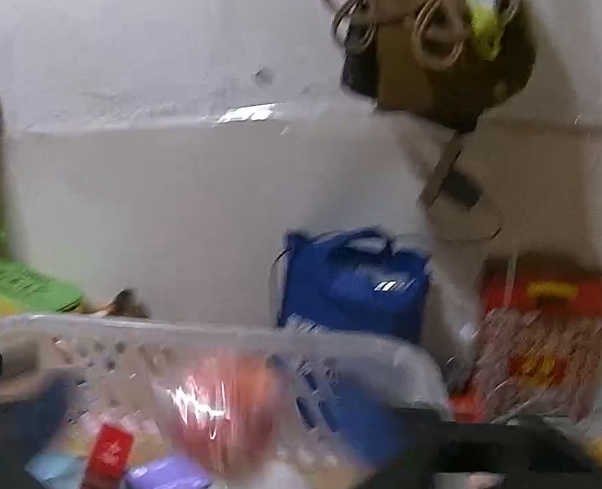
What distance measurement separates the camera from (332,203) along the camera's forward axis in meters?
0.92

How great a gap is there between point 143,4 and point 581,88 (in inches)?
32.74

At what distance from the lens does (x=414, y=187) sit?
2.903ft

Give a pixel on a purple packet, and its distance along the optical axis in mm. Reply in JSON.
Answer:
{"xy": [165, 480], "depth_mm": 262}

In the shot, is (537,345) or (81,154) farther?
(81,154)

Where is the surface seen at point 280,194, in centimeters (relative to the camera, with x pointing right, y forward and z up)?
(-3.6, 92.7, 9.1)

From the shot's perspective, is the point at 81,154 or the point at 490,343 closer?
the point at 490,343

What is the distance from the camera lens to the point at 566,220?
2.776 feet

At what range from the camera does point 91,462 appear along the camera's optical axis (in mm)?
260

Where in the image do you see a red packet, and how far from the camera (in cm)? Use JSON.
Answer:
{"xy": [104, 466], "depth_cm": 26.0}

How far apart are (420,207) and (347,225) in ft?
0.45

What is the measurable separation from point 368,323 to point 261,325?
0.929 ft

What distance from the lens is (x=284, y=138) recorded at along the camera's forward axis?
899 mm

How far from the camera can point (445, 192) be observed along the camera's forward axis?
0.85m

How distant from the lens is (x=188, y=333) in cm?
29.2

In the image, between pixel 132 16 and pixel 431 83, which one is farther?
pixel 132 16

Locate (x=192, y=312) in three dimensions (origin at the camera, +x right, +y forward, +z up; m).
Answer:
(-0.221, 1.015, -0.139)

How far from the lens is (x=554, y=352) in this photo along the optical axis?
2.817ft

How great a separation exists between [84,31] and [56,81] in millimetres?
124
